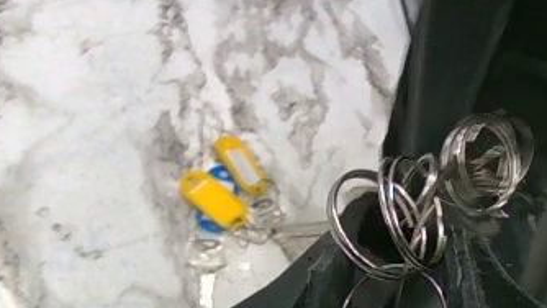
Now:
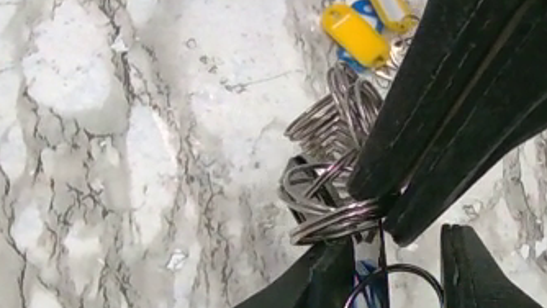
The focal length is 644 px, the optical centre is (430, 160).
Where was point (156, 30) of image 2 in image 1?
[4, 200]
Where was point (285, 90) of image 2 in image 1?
[144, 255]
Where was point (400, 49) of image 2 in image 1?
[257, 211]
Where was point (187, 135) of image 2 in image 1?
[37, 305]
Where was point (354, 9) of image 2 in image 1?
[211, 174]
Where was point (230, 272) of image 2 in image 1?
out of view
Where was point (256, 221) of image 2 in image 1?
out of view
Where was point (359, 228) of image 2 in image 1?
moved
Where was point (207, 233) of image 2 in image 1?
out of view
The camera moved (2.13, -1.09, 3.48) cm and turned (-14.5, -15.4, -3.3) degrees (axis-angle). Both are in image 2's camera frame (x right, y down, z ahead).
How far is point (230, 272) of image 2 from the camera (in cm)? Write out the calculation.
Match in image 1: out of view, so can't triangulate
Depth ≈ 33.0 cm
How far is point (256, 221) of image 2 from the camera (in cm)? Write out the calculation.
Match in image 1: out of view, so can't triangulate
Depth ≈ 34.1 cm
